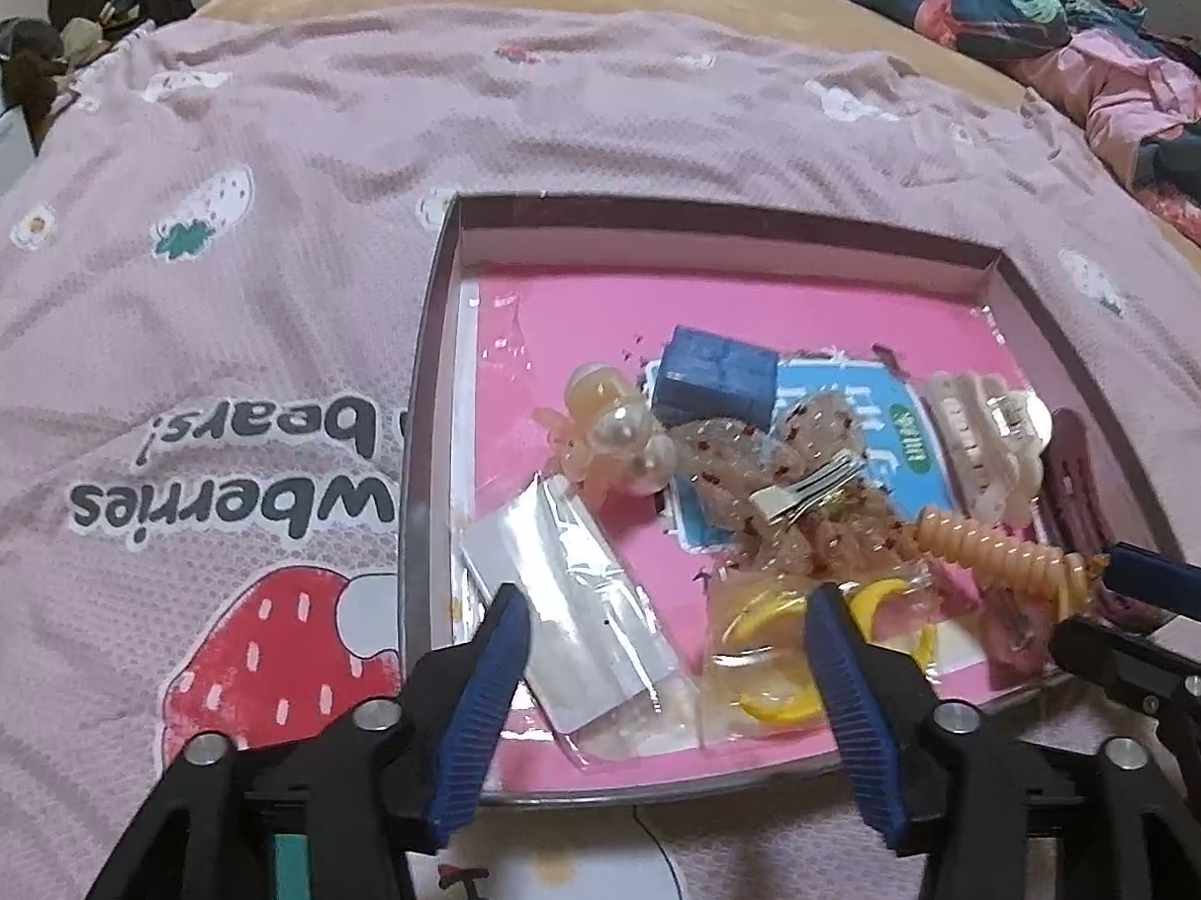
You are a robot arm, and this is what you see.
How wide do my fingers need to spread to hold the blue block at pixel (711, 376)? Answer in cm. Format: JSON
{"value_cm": 4.2}
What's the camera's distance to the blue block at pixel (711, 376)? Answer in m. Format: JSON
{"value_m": 0.212}
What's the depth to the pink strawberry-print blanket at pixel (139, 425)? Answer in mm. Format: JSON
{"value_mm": 173}
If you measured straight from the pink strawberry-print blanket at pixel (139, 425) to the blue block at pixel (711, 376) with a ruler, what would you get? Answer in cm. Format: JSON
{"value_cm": 22.6}
